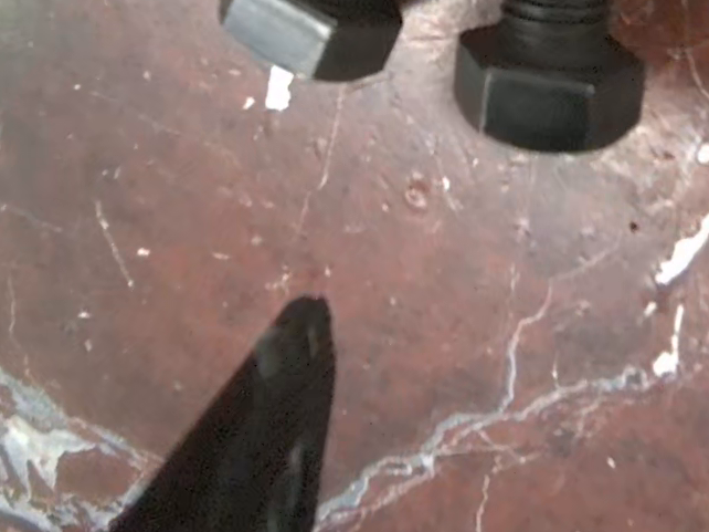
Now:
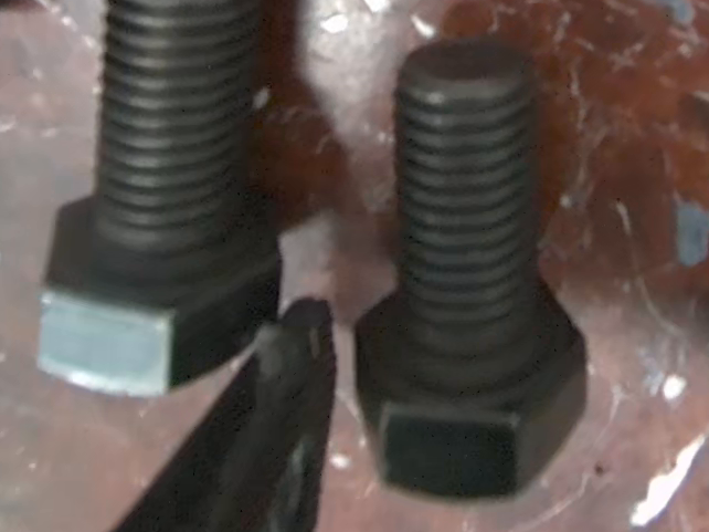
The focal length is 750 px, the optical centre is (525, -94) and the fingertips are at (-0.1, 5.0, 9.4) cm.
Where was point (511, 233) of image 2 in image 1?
out of view
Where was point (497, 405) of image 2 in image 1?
[578, 78]
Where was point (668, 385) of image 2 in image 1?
[702, 152]
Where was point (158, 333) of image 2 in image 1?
[319, 35]
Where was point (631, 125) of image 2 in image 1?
out of view
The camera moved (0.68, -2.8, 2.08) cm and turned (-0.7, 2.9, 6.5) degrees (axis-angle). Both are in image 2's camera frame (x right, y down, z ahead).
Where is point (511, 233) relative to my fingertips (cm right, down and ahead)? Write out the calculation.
Match in image 1: out of view, so can't triangulate
Depth ≈ 7.8 cm
Right of the camera ≈ -0.1 cm
Down from the camera ≈ 3.2 cm
From the fingertips = (right, down, depth) − fingertips = (-0.1, 3.2, 7.8) − (-0.1, 5.0, 9.4) = (0.0, -1.8, -1.6) cm
Is that point where the fingertips would close? no
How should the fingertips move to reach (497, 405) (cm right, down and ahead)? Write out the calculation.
Match in image 1: (578, 78)
Lens distortion: small
With the camera's turn undone = (578, 78) rotated by (0.7, -2.9, -6.5) degrees = (558, 63)
Parallax in y = 63 − 405 = -342 px
Pixels from centre = 63 − (-94) = 157 px
Depth = (focal length × move down − pixels from centre × move ahead) ÷ parallax = (750 × (-2.8) − 157 × 2.08) ÷ (-342) = (-2100 − 326.56) ÷ (-342) = -2426.56 ÷ (-342) = 7.1 cm
Right of the camera ≈ -0.3 cm
Down from the camera ≈ 4.4 cm
From the fingertips = (right, down, depth) − fingertips = (-0.3, 4.4, 7.1) − (-0.1, 5.0, 9.4) = (-0.2, -0.6, -2.3) cm
Is that point where the fingertips would close? maybe
